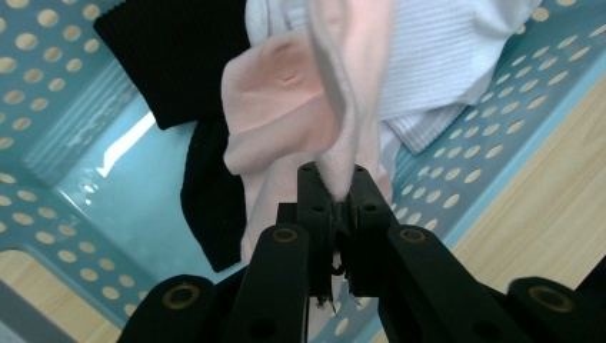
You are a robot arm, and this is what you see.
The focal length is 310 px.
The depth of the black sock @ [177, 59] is 0.17 metres.
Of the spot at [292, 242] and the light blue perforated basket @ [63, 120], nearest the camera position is the spot at [292, 242].
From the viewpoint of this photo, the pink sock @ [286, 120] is 0.16 metres away.
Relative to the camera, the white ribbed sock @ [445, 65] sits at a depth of 0.18 metres.
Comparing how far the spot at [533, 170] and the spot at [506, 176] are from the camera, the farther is the spot at [533, 170].
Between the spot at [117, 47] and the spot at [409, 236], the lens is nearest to the spot at [409, 236].
